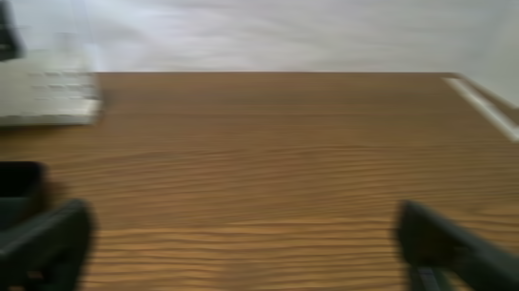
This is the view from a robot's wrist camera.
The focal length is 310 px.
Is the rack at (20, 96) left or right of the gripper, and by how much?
Left by 32.0 centimeters.
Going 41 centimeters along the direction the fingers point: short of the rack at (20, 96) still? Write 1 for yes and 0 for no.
0
